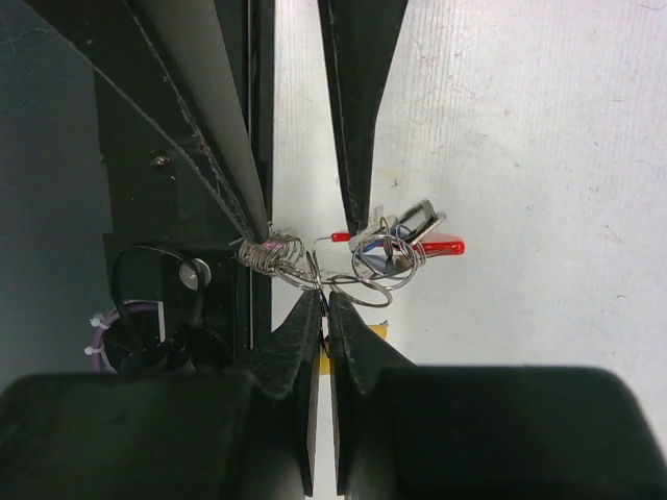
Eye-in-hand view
how far is the spot at pixel (552, 153) from the spot at pixel (586, 199) in real life
=> about 1.9 inches
What depth would a depth sensor at the camera report for the spot at pixel (552, 153)?
=> about 13.3 inches
How far does the spot at pixel (499, 32) lie from the point of view of this shot?
=> about 12.6 inches
Taking depth into account, what's the distance between the spot at pixel (169, 166) and the spot at pixel (322, 242)?
=> about 6.0 inches
How far off is the spot at pixel (529, 142) from whoever took this picture?
=> about 13.3 inches
I'd like the distance from the camera to the spot at pixel (157, 216).
=> about 14.8 inches
Estimate the camera's range to the spot at pixel (169, 166).
=> about 14.4 inches
